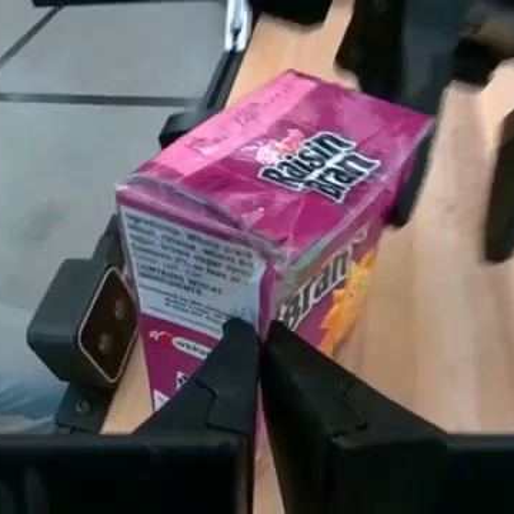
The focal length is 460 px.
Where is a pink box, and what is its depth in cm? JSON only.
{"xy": [256, 204], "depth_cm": 9.6}
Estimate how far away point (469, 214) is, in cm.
25.8
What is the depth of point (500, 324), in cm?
21.5
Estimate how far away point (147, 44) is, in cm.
228.1
